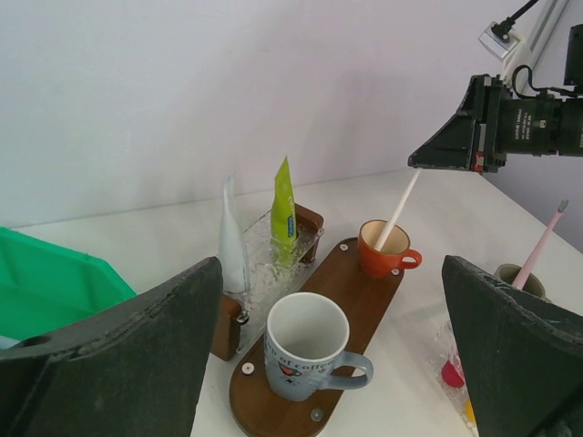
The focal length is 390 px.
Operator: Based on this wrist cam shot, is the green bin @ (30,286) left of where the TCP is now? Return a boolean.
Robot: True
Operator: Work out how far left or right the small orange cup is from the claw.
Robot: Around 5.6 centimetres to the right.
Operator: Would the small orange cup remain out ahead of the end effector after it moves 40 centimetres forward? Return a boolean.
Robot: False
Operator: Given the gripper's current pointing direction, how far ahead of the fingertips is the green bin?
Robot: Looks like 12.5 centimetres.
